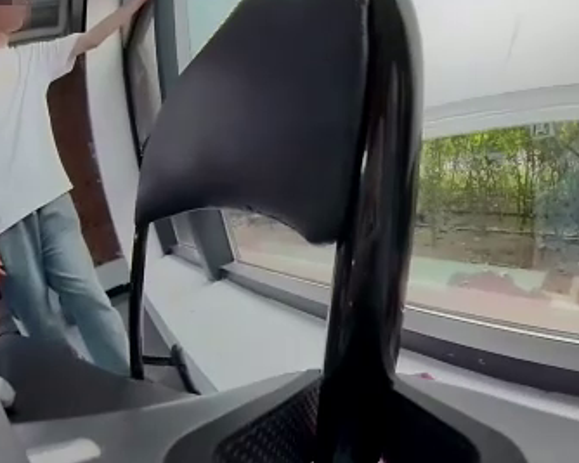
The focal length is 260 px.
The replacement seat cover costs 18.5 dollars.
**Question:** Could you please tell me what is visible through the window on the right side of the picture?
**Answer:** Green leafy plants are visible through the window on the right.

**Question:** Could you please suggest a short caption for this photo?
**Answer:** Black chair beside a window

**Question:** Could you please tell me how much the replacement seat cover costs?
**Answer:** 18.5 dollars

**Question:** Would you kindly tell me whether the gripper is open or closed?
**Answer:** I can't tell whether the gripper is open or closed, as its jaws can't be clearly made out in this photo.

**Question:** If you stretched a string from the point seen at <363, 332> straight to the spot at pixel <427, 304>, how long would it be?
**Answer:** 47.5 centimeters.

